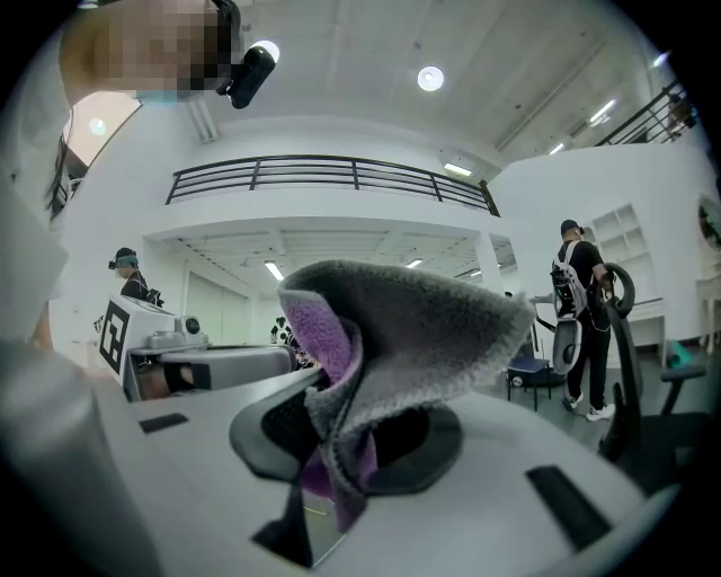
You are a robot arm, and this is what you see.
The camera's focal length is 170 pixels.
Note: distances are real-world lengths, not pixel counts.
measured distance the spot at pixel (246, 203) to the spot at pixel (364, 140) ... 2.3 meters.
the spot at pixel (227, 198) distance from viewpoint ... 1.5 meters.
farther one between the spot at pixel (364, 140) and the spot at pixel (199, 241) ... The spot at pixel (364, 140).
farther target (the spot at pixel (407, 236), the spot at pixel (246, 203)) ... The spot at pixel (407, 236).
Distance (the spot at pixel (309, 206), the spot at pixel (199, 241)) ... 1.9 meters.
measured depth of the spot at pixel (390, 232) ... 2.5 meters.
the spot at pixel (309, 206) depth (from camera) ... 1.7 meters.
